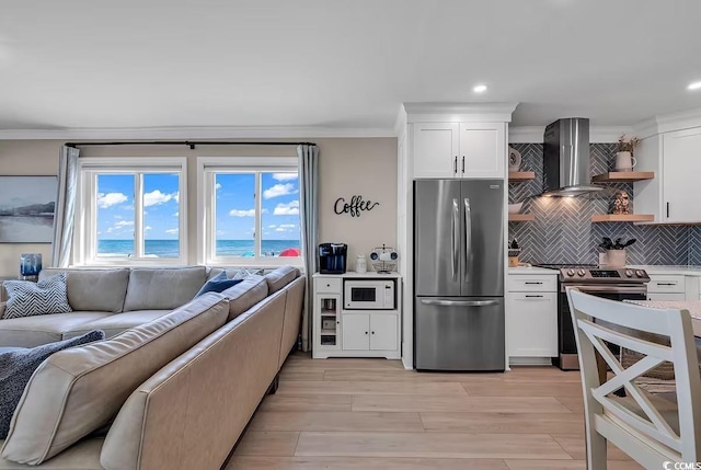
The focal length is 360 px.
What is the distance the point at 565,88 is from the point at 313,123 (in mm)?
2374

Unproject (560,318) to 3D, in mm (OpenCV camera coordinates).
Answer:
(1999, 793, 3389)

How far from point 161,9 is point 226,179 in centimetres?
242

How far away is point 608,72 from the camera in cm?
267

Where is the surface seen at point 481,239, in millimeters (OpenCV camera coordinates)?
(1201, 40, 3264)

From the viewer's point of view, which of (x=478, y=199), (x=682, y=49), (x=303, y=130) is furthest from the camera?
(x=303, y=130)

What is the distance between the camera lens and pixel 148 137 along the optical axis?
410cm

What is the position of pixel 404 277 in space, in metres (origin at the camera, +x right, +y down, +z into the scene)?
(0.53, 0.42, 3.48)

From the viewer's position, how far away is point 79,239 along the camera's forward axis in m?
4.17

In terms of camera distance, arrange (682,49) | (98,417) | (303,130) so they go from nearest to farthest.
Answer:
(98,417)
(682,49)
(303,130)

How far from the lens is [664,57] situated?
244cm

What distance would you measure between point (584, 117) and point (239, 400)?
404cm

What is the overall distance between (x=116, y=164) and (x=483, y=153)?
407cm

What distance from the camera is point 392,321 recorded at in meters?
3.60

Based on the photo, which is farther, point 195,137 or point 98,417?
point 195,137

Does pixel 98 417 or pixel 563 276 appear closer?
pixel 98 417

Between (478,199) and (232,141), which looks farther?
(232,141)

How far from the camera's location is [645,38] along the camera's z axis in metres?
2.21

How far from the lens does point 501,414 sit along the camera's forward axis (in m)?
2.49

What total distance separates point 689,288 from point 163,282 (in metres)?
5.07

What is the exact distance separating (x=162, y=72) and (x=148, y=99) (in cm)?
64

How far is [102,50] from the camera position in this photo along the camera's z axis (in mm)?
2373

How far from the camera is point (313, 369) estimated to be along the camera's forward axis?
332 centimetres
